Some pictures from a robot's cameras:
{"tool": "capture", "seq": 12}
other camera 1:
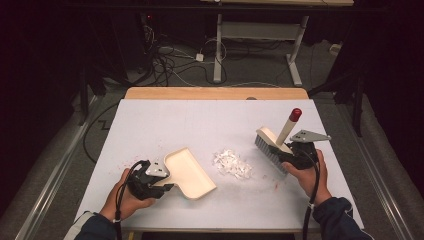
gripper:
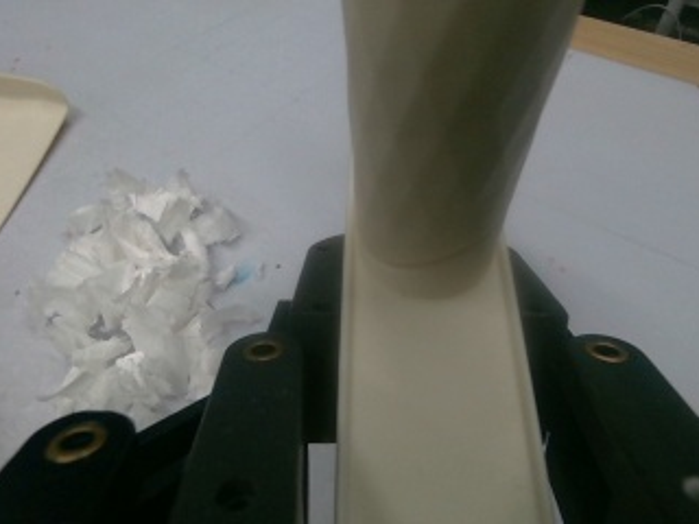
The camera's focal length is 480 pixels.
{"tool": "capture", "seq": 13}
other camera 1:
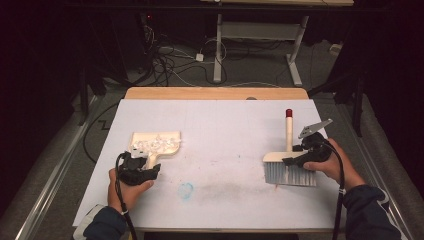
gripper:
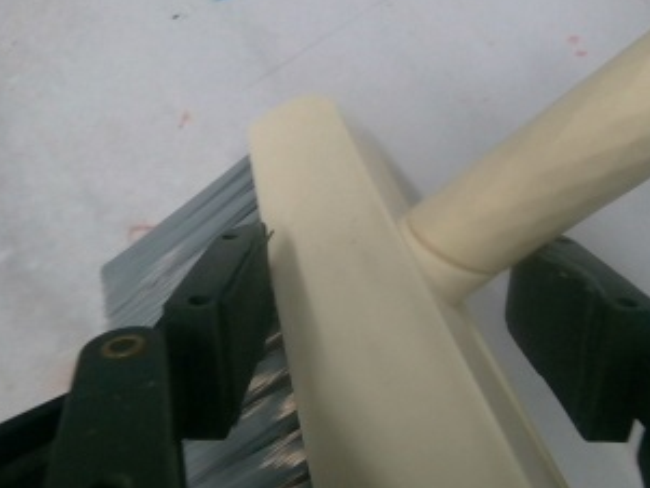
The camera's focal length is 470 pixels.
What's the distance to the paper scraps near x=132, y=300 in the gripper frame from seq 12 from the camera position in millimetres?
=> 185 mm
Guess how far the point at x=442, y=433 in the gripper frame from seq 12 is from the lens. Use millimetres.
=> 66 mm
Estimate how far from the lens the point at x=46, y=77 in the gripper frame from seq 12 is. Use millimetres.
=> 331 mm
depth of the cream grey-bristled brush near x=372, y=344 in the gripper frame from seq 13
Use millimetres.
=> 78 mm
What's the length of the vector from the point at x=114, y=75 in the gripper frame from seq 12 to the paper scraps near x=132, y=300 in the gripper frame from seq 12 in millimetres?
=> 217 mm
